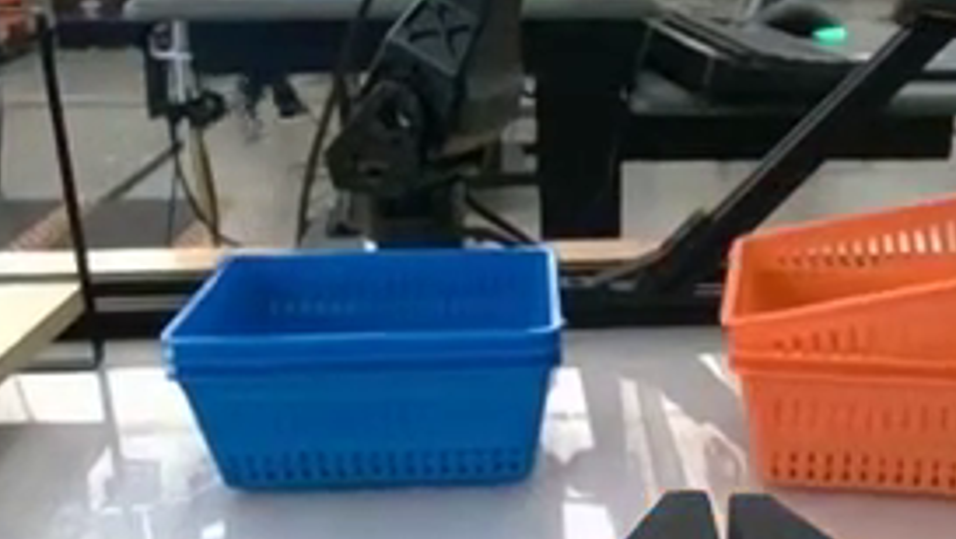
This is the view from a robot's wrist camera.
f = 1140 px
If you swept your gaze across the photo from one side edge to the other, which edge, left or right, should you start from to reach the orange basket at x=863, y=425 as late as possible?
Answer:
left
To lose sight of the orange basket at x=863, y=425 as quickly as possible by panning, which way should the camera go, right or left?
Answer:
left
